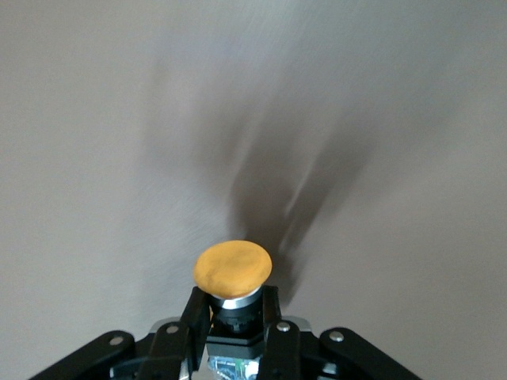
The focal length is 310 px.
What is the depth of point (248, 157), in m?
0.175
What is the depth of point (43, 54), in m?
0.162
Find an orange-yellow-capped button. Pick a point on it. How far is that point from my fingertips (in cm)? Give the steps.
Where the fingertips would meet: pixel (235, 302), depth: about 16.4 cm
Orange-yellow-capped button: pixel (231, 268), depth: about 14.7 cm
Forward = object depth - fingertip depth = 14.7 - 16.4 = -1.7 cm
Right of the fingertips: about -0.1 cm
Down from the fingertips: about -2.3 cm
Straight-line distance = sqrt(forward^2 + right^2 + down^2) = sqrt((-1.7)^2 + (-0.1)^2 + (-2.3)^2) = 2.9 cm
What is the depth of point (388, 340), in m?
0.213
